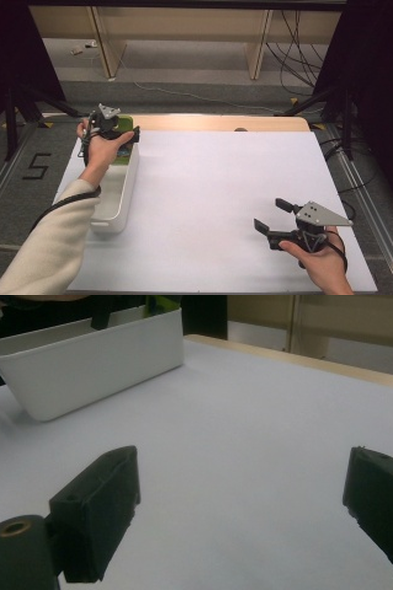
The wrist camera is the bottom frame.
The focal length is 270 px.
Question: Guess how far the bin at <91, 363> is from the lens. (in m)
Answer: 0.366 m

Question: What does the bin at <91, 363> measure lengthwise? (in m)
Answer: 0.258 m

